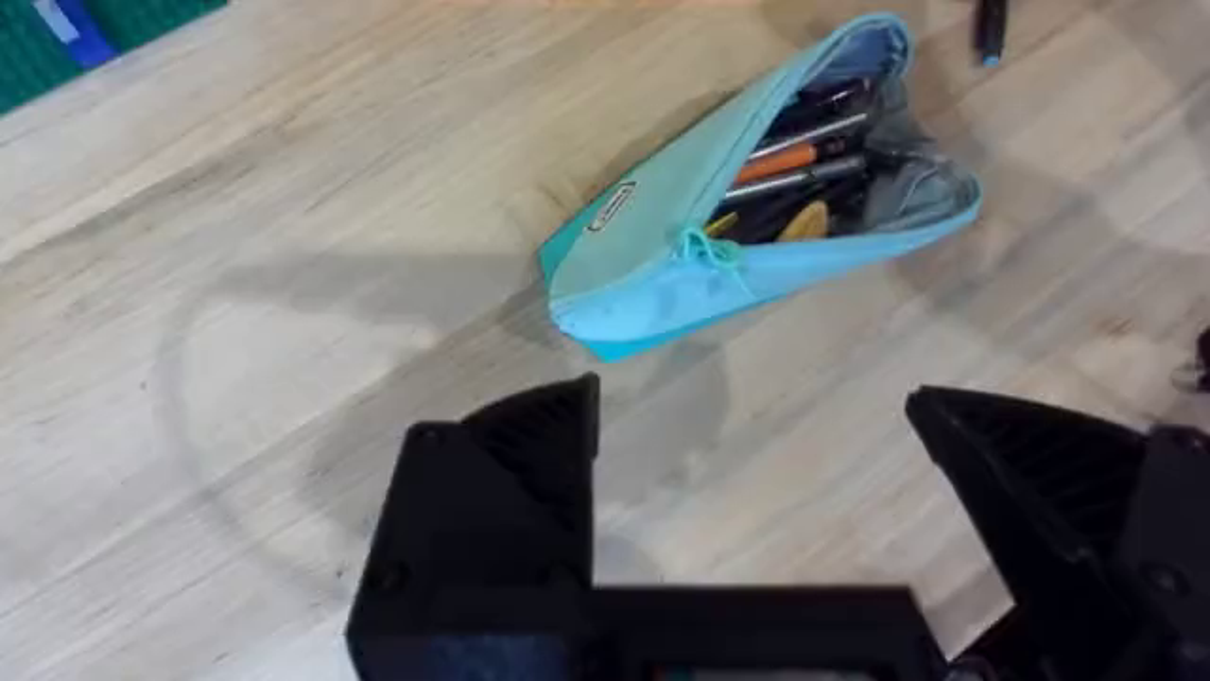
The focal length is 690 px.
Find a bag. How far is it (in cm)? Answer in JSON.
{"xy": [649, 280], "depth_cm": 31.2}
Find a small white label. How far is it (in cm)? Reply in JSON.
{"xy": [624, 192], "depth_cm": 35.5}
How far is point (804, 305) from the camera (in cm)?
42.7
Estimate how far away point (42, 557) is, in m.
0.329
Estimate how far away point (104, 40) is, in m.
0.322
